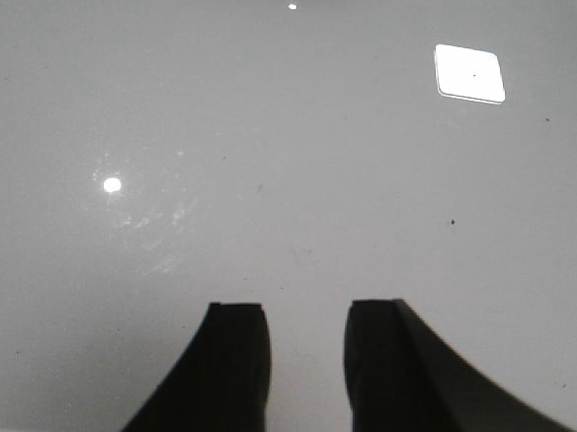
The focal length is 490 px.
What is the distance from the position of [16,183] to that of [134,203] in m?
0.080

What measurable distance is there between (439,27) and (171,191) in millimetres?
325

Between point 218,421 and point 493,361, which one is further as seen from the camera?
point 493,361

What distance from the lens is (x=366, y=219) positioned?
1.195 feet

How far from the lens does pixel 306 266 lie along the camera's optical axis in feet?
1.110

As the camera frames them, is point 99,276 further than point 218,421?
Yes

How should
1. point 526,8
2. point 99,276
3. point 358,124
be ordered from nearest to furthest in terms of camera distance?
point 99,276 → point 358,124 → point 526,8

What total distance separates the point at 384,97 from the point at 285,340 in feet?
0.778

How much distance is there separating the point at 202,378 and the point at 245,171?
0.961 ft

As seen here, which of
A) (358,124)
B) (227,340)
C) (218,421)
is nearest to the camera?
(218,421)

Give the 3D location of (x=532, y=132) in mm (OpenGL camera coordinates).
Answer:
(219, 75, -435)

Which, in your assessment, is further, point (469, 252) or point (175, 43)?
point (175, 43)

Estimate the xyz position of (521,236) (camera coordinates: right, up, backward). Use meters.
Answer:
(0.180, -0.016, -0.377)

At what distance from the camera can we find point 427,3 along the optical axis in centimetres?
50.7

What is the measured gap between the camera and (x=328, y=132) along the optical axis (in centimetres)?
40.1

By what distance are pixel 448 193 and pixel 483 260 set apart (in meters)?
0.060

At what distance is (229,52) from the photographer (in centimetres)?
43.0

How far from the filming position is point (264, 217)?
0.353m

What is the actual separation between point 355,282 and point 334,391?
0.074 m

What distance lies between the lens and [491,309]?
1.124 ft

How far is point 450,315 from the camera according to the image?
0.336 meters

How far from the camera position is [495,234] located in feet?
1.229

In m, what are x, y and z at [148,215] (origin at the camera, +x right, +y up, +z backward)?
(-0.097, 0.000, -0.340)
